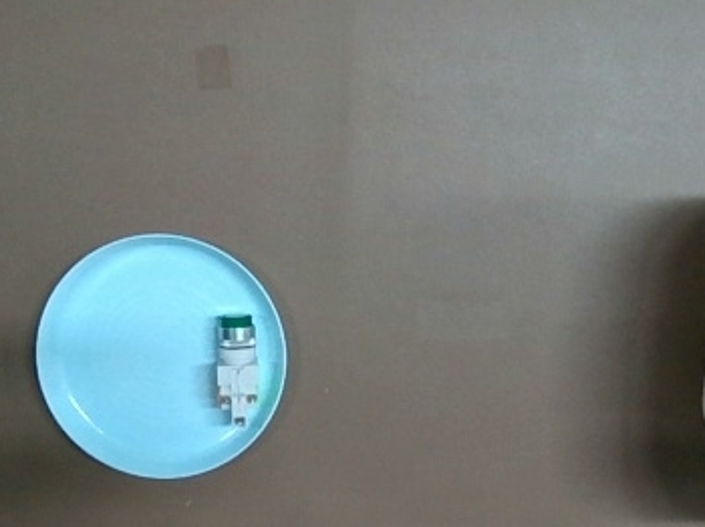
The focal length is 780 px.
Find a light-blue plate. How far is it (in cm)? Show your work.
Position in the image: (131, 314)
Opposite edges: (37, 356), (287, 356)
Apparent size = 287 − 37 = 250 px
Real size ≈ 18.7 cm
Depth = focal length × real size / apparent size = 780 × 18.7 / 250 = 58.3 cm
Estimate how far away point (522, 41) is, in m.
0.565
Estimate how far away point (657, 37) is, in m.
0.566
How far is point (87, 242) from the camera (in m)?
0.580
